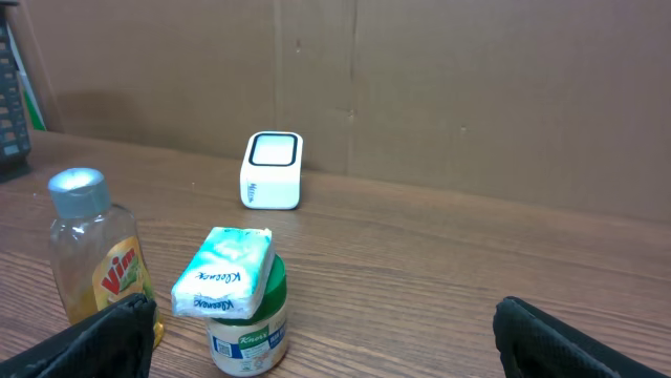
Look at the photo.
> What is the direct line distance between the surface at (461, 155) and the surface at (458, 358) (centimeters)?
About 37.2 cm
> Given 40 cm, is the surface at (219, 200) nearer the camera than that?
No
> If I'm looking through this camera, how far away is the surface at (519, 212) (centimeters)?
About 54.7 cm
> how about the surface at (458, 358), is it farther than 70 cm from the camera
No
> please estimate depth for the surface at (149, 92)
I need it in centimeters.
About 73.7 cm
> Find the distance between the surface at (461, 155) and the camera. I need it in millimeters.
About 585 mm
